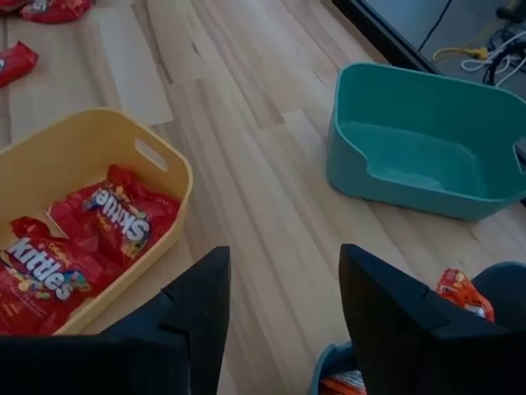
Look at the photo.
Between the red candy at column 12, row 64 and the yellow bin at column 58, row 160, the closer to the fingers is the yellow bin.
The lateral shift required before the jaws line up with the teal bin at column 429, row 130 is 15.7 cm right.
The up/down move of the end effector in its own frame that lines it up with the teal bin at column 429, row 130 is 0.2 cm up.
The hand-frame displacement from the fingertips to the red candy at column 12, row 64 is 22.4 cm left, 5.8 cm up and 25.4 cm forward.
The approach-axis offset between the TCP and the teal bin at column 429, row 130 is 22.8 cm.
